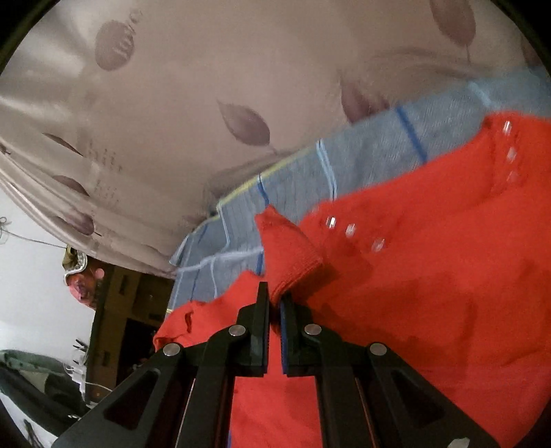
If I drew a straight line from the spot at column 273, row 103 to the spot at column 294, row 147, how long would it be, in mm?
approximately 79 mm

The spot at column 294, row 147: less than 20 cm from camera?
no

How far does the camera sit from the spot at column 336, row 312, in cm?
approximately 14.0 cm

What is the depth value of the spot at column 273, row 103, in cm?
approximately 23.2 cm

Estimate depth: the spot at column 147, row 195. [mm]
approximately 415 mm

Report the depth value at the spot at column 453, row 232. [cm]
approximately 11.5 cm

